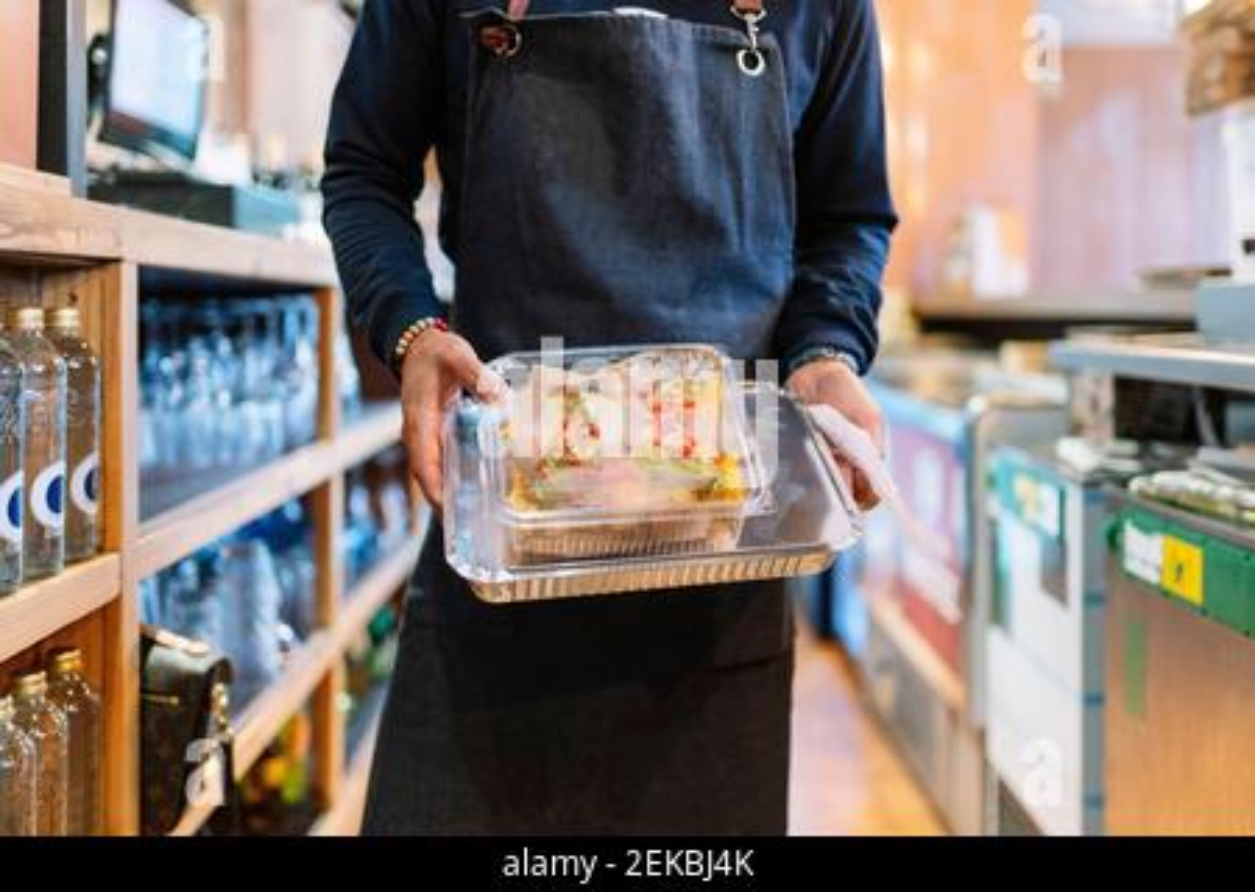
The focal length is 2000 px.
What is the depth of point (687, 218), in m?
1.91
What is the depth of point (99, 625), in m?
2.06
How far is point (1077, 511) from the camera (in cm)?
264.3
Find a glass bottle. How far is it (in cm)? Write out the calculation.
Pixel: (79, 433)
Endpoints: (71, 308), (85, 558)
Size in the image = √((85 - 71)² + (558 - 308)²) = 250 px
Physical size ≈ 25.4 cm
Depth = focal length × physical size / size in the image = 2000 × 25.4 / 250 = 203.2 cm
